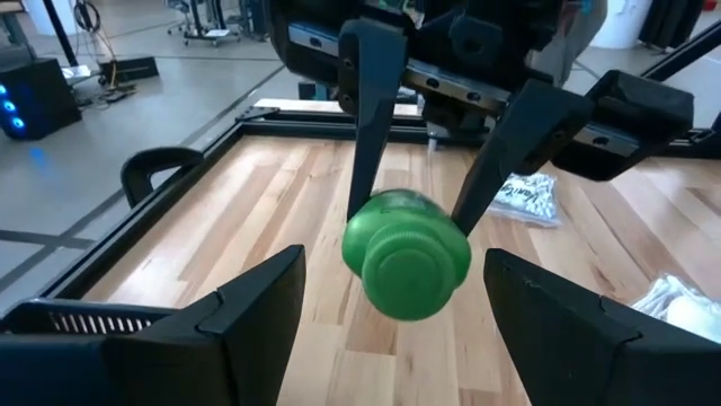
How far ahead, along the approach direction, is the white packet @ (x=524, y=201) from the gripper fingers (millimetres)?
That'd be 297 millimetres.

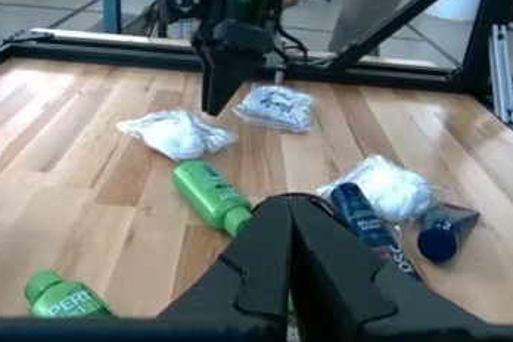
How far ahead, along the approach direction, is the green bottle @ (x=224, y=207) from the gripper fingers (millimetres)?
That'd be 243 millimetres.

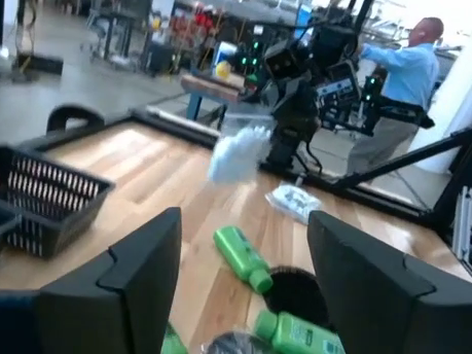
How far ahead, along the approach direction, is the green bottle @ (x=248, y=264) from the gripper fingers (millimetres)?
That'd be 223 millimetres.

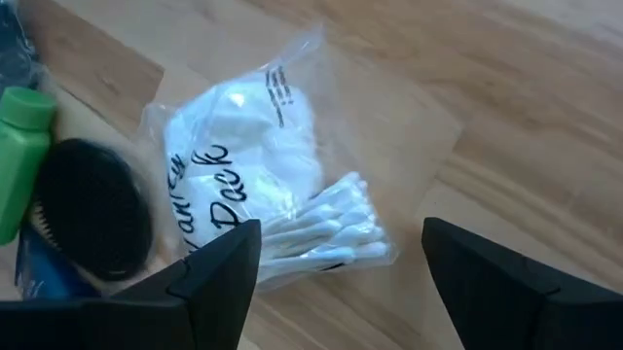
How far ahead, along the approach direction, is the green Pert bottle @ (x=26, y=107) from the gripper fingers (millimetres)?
That'd be 82 millimetres.

